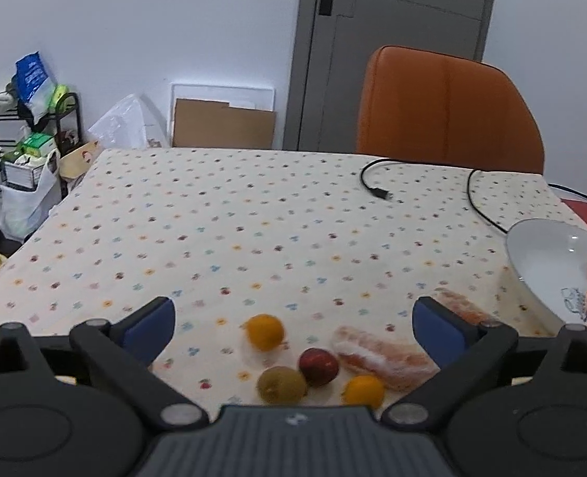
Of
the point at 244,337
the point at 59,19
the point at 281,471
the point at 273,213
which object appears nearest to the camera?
the point at 281,471

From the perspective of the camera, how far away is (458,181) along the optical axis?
0.524m

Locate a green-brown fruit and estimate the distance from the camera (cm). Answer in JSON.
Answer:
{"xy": [281, 385], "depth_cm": 21.1}

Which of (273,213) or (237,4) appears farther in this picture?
(237,4)

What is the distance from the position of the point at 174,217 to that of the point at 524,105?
74.8cm

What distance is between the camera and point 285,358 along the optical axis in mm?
253

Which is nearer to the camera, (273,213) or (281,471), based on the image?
(281,471)

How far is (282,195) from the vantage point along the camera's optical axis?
0.431 m

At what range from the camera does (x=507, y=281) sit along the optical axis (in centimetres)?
34.0

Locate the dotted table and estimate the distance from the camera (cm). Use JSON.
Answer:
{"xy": [248, 221], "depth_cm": 38.2}

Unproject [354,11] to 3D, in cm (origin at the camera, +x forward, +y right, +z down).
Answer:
(142.1, 25.6, -95.3)

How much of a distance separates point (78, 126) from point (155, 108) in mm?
415

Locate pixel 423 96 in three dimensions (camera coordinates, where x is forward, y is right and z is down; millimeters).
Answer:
(658, 242, -261)

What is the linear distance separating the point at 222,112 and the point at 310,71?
424 mm

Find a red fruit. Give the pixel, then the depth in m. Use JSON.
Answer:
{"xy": [318, 366], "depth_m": 0.226}

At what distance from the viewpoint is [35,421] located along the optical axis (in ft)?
0.167

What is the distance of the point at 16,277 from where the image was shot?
26.8cm

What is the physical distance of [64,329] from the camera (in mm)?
240

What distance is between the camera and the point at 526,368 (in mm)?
83

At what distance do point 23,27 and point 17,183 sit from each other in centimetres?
77.9
